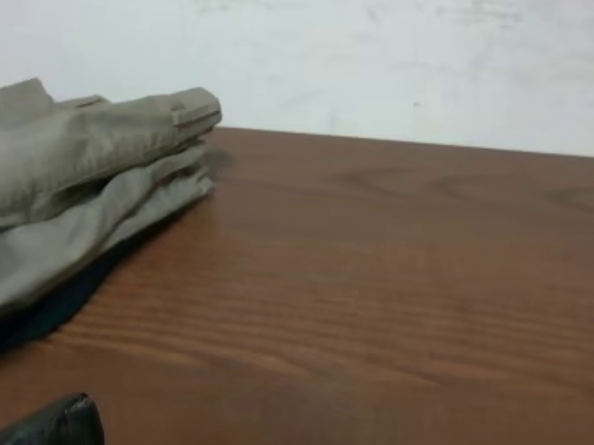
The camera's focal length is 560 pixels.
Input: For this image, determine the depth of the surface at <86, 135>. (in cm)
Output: Maybe 39 cm.
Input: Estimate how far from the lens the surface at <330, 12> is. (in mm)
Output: Its depth is about 546 mm.
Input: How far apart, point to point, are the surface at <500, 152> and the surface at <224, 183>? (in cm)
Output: approx 30 cm
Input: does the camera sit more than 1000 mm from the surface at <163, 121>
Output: No
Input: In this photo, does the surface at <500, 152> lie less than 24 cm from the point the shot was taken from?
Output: No
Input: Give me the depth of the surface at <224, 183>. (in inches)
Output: The depth is 21 in.
